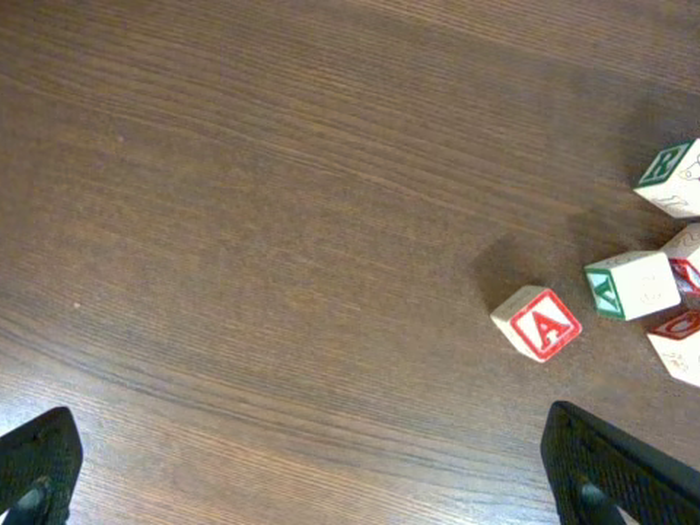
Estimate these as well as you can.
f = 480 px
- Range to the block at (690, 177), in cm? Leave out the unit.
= 25
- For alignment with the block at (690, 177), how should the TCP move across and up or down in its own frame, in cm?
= right by 20, then up by 0
